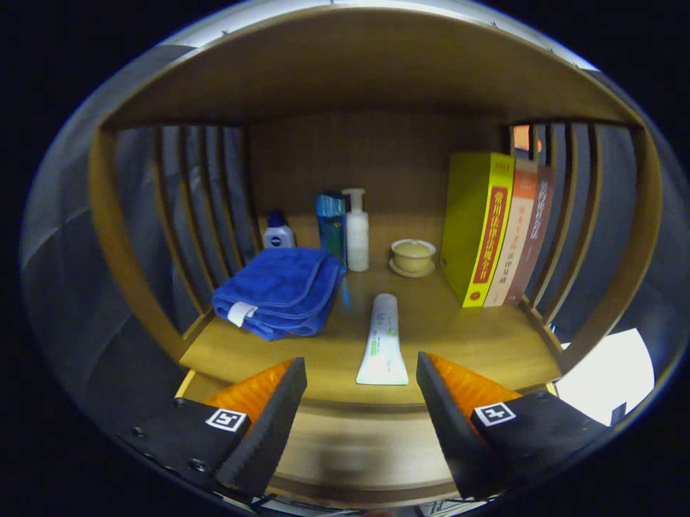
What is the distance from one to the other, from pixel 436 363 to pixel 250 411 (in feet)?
0.358

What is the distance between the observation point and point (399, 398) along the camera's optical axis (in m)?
0.207

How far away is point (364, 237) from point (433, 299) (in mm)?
193

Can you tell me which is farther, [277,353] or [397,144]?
[397,144]

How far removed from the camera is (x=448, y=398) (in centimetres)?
7.9

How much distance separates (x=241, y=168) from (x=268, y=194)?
96 mm

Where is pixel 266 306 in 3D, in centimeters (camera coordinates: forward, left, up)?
(31.7, 11.5, -8.0)

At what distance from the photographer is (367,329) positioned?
0.321 metres

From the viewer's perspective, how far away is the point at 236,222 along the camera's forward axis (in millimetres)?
443

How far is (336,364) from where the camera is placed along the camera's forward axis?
0.261m

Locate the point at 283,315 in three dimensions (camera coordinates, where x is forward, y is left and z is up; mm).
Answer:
(305, 86, -90)

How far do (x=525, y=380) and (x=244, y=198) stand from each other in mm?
620

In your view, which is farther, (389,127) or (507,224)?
(389,127)

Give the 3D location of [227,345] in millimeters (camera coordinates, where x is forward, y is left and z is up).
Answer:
(292, 179, -147)

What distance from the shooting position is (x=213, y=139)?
0.341m

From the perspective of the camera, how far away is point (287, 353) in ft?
0.921

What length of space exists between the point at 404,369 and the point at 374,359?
0.040 m

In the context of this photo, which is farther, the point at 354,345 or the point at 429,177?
the point at 429,177

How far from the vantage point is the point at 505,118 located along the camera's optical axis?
10.19 inches

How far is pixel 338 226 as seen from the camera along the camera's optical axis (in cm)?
44.3

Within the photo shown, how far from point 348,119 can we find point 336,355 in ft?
1.553
